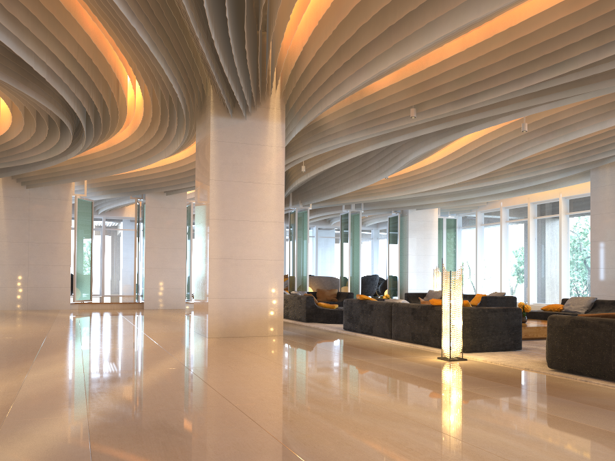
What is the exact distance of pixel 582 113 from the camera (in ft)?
33.8

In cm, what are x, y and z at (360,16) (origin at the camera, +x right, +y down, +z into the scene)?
(59, -238, 689)

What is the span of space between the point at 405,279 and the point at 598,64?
14943mm

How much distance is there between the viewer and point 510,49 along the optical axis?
768 cm

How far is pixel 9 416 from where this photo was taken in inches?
157

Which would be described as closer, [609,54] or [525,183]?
[609,54]

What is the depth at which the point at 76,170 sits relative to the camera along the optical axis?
52.2 feet

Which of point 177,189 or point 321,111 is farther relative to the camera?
point 177,189

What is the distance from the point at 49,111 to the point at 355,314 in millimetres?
6089

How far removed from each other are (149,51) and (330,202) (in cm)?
1353

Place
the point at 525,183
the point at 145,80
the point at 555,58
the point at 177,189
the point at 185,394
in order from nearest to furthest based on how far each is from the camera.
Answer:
the point at 185,394, the point at 555,58, the point at 145,80, the point at 525,183, the point at 177,189

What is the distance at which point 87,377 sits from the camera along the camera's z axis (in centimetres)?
558

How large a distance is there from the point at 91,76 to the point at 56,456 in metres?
6.80

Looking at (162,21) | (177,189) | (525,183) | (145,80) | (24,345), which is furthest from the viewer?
(177,189)

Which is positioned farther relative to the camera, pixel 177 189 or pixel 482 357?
pixel 177 189

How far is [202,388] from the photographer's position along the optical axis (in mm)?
5042

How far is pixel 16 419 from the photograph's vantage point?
12.8ft

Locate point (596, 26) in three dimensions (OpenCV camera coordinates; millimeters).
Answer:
(3173, -2233, 6745)

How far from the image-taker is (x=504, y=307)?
307 inches

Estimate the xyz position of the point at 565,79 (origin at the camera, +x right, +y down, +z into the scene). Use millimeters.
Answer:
(3331, -1946, 7888)

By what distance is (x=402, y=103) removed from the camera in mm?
9774

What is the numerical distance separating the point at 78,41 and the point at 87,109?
2.30m

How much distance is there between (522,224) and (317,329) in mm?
11524
